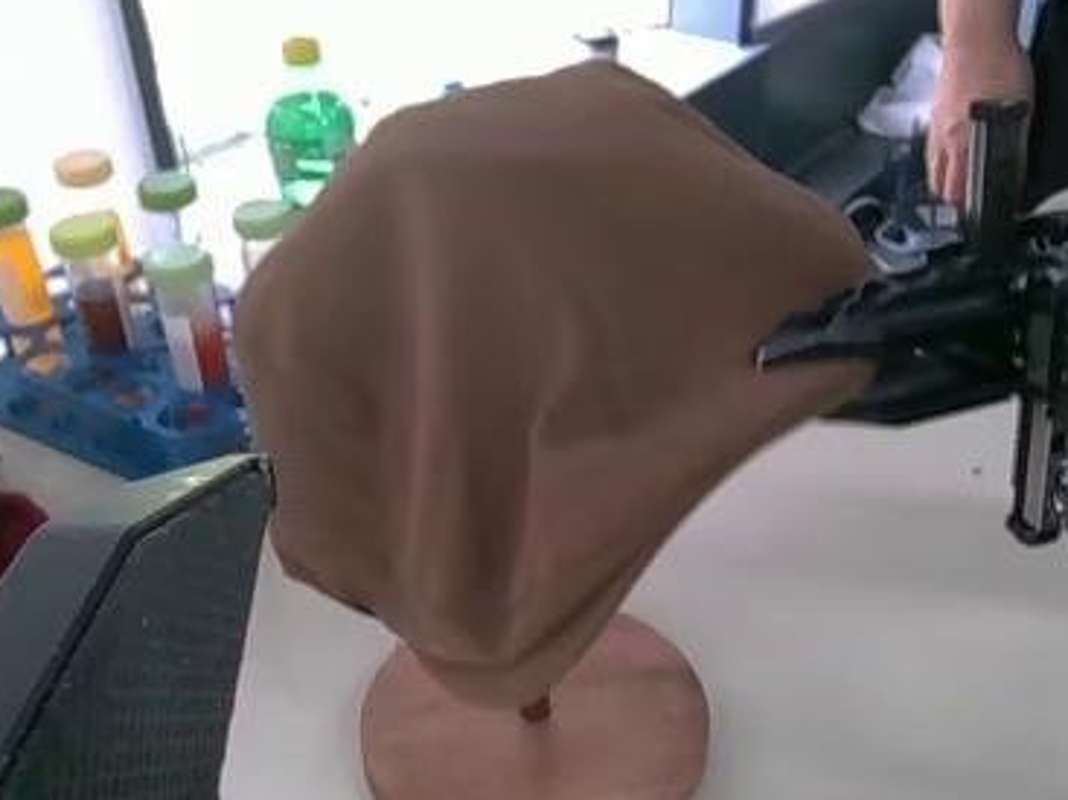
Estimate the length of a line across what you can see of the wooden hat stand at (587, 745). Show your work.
Physical size ≈ 13.3 cm
Endpoints: (369, 778), (709, 728)
Size in the image = √((709 − 369)² + (778 − 728)²) = 344 px
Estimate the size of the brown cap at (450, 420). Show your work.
Physical size ≈ 17.5 cm
Endpoints: (292, 574), (732, 146)
Size in the image = √((732 − 292)² + (574 − 146)²) = 614 px
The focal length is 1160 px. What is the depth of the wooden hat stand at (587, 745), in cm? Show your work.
Distance = focal length × physical size / size in the image = 1160 × 13.3 / 344 = 44.8 cm
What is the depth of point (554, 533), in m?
0.301
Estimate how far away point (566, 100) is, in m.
0.318
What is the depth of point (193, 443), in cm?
59.8
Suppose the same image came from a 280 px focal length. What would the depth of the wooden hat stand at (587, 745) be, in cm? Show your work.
Distance = focal length × physical size / size in the image = 280 × 13.3 / 344 = 10.8 cm
